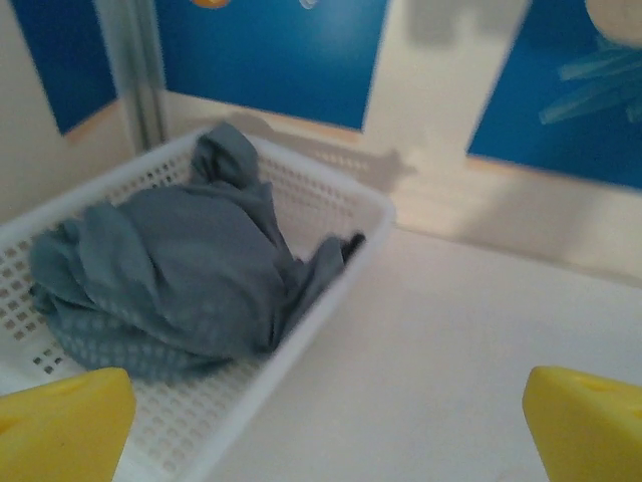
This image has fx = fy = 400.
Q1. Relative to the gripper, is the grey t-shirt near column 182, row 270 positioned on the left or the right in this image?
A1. Left.

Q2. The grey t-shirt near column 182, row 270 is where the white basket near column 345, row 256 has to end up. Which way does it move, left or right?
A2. Left.

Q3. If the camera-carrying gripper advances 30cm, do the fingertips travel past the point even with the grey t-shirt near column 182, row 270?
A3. Yes.

